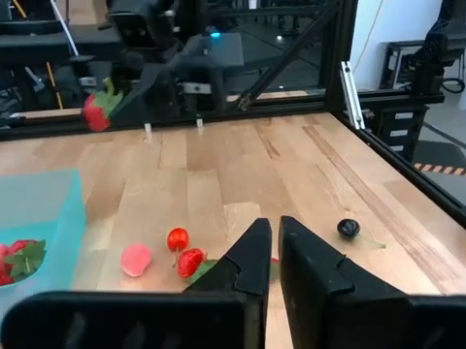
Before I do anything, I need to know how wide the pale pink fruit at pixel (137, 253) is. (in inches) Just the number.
1.1
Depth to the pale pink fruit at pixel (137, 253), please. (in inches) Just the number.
12.6
